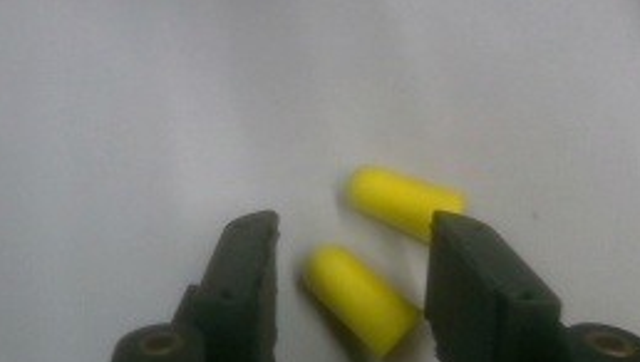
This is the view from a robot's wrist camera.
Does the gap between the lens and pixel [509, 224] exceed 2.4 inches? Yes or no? Yes.
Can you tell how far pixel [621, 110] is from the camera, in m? 0.141 metres.
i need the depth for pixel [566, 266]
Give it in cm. 12.1 centimetres.
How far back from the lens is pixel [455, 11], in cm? 14.9 centimetres.
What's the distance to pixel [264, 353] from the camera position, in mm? 73 millimetres.
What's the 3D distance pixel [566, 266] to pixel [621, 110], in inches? 1.9 inches.
